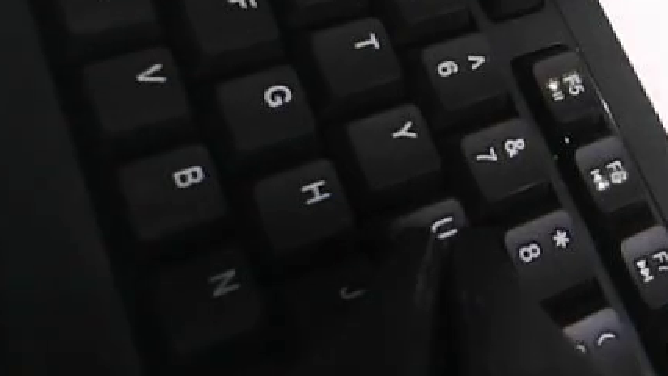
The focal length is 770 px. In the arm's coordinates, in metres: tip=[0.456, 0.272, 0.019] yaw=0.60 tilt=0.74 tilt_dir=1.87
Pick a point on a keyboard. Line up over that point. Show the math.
Keyboard: pixel (269, 18)
Where the gripper would land: (421, 330)
Error right in the picture ≈ -0.030 m
Error up in the picture ≈ 0.055 m
Picture right, in the arm's axes = (cos(yaw), sin(yaw)) = (cos(0.60), sin(0.60)) = (0.825, 0.565)
Picture up, in the arm's axes = (-sin(yaw), cos(yaw)) = (-0.565, 0.825)
Move = error right × picture right + error up × picture up = -0.030 × (0.825, 0.565) + 0.055 × (-0.565, 0.825) = (-0.056, 0.028) m
New position = tip + move = (0.456, 0.272) + (-0.056, 0.028) = (0.400, 0.300) m
Length of the move = √((-0.056)² + 0.028²) = 0.063 m
Lined up to begin with (within 0.02 m)? 0.063 ≥ 0.02, so no
